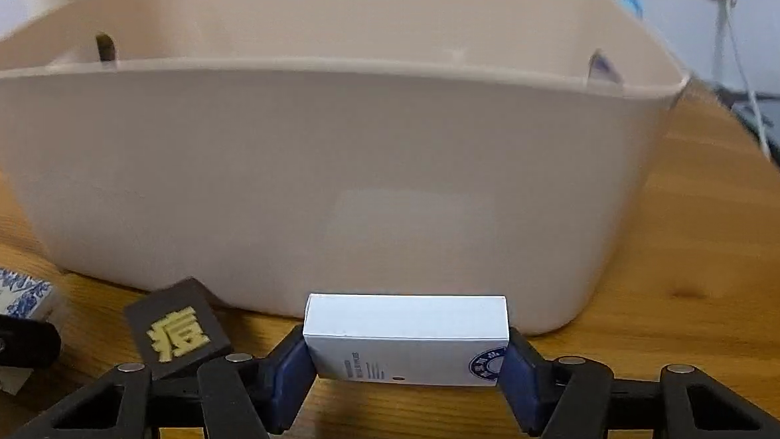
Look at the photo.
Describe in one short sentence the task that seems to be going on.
The gripper seems to be picking up a small item, likely to put it in the bin.
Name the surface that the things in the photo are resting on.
A wooden tabletop
Give the depth of the white box near (407,338) relative to the camera. (Unit: inches)
The white box near (407,338) is at a depth of 5 in.
How long is it, the white box near (407,338) in inches?
Measured end to end, the white box near (407,338) is approximately 2 in.
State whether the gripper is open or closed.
Closed around a small white box
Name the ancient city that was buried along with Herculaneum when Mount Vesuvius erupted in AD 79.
The city was Pompeii.
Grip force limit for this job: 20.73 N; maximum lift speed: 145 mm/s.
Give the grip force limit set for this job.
20.73 N
